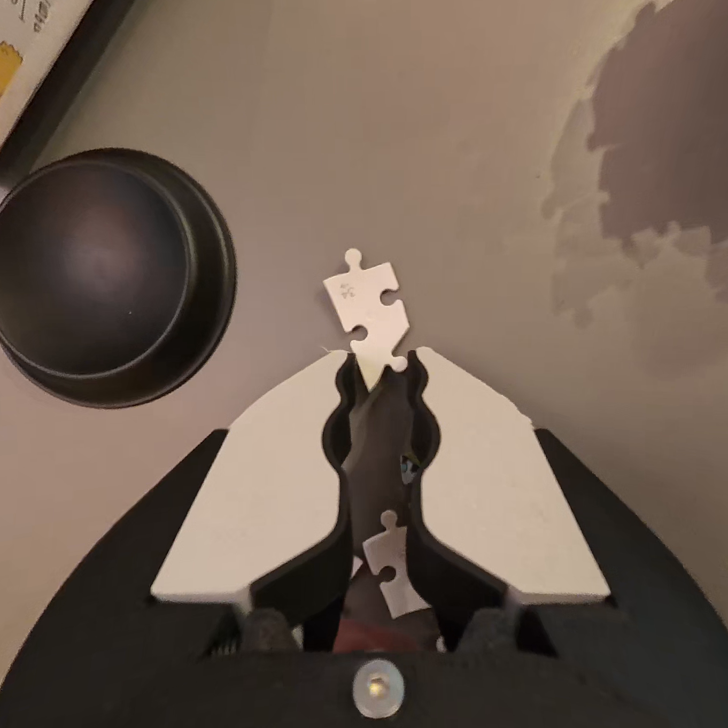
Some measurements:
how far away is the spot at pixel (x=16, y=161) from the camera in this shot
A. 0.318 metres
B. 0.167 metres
B.
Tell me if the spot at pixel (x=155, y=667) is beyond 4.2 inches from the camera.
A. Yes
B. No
B.
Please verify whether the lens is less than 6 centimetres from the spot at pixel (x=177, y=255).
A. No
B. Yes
A.
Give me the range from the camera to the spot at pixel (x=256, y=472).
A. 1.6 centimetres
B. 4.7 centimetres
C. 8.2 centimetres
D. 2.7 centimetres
C.
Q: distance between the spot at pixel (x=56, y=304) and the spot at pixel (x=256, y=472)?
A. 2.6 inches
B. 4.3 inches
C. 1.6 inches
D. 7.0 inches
B.
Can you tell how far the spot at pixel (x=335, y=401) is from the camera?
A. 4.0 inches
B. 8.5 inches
A.
